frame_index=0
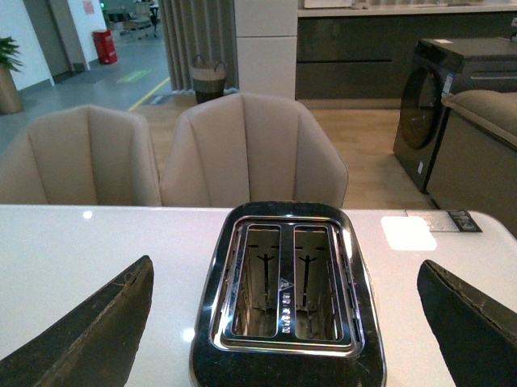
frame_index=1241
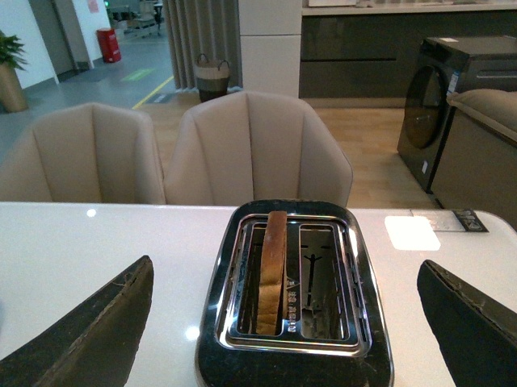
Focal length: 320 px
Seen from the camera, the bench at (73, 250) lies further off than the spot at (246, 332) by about 36.5 centimetres.
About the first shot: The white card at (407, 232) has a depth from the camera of 66.1 centimetres.
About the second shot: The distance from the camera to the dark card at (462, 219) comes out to 68.3 centimetres.
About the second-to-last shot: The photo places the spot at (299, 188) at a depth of 93.1 centimetres.
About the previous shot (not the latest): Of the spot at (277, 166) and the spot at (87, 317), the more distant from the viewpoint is the spot at (277, 166).
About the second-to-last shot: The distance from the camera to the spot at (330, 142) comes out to 88.5 centimetres.
